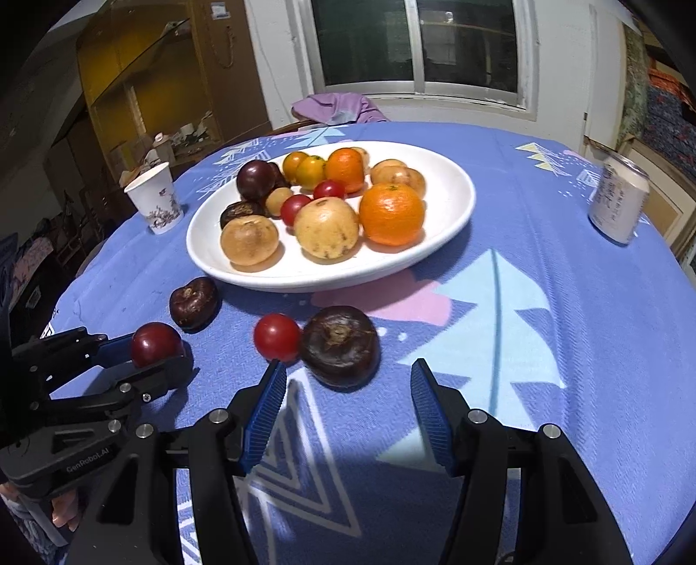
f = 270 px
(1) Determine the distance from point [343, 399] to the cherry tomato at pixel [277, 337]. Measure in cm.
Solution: 4.7 centimetres
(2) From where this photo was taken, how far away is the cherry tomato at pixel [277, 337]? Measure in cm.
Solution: 13.5 centimetres
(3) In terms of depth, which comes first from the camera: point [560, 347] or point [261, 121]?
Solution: point [560, 347]
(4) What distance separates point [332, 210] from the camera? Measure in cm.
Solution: 16.6 centimetres
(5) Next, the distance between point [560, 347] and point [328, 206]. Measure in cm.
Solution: 17.4 centimetres
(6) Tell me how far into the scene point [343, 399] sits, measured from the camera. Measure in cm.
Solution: 12.9 centimetres
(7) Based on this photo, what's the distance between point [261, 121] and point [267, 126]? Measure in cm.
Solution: 5.1 centimetres
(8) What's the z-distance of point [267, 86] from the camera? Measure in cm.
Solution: 105.3 centimetres
